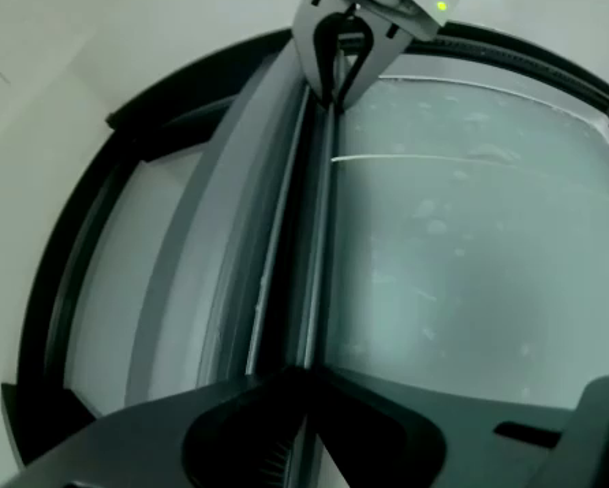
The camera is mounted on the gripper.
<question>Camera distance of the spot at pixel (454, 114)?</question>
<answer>27 cm.</answer>
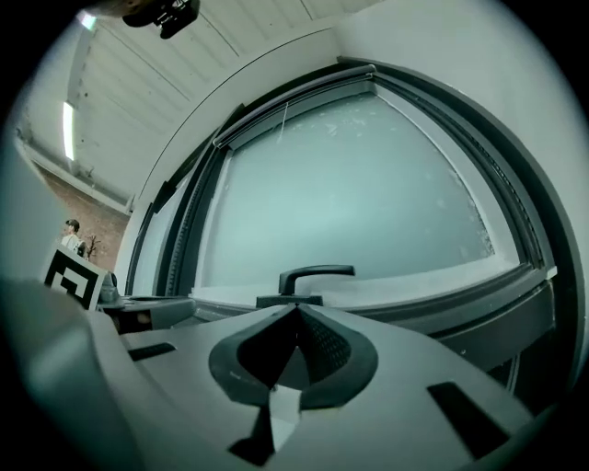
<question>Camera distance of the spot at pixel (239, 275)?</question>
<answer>32 cm.</answer>
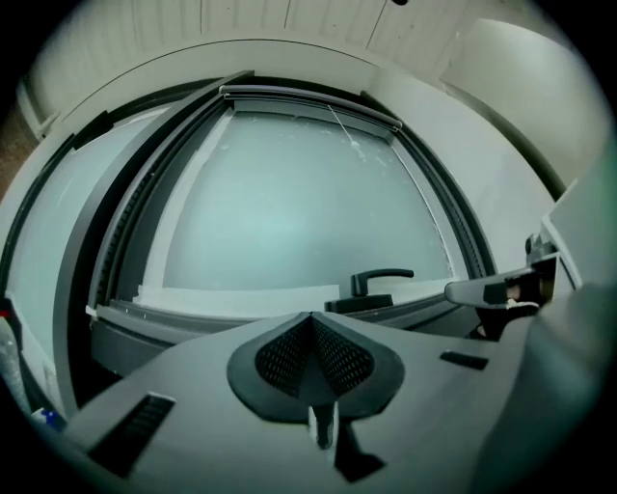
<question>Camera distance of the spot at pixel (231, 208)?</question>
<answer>27 cm.</answer>
